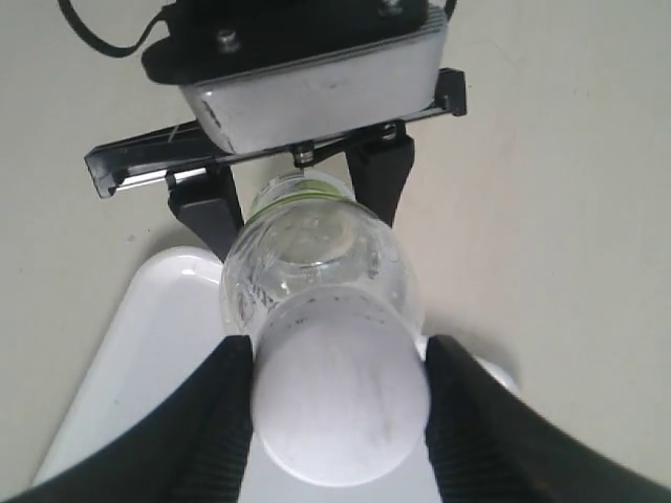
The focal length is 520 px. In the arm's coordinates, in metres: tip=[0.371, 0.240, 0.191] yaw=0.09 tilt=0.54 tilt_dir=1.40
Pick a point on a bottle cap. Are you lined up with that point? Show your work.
Bottle cap: pixel (342, 384)
Spot straight below the gripper: (277, 337)
Error right in the image ≈ -0.005 m (measured in the arm's xy plane; from this camera angle, the point appears right of the landing spot)
Error up in the image ≈ 0.001 m
Image right, in the arm's axes = (cos(yaw), sin(yaw)) = (cos(0.09), sin(0.09)) = (0.996, 0.090)
Image up, in the arm's axes = (-sin(yaw), cos(yaw)) = (-0.090, 0.996)
Move = error right × image right + error up × image up = -0.005 × (0.996, 0.090) + 0.001 × (-0.090, 0.996) = (-0.005, 0.001) m
Goal = tip + move = (0.371, 0.240) + (-0.005, 0.001) = (0.366, 0.241) m
Distance to move = √((-0.005)² + 0.001²) = 0.005 m
Lined up (within 0.02 m)? 0.005 < 0.02, so yes
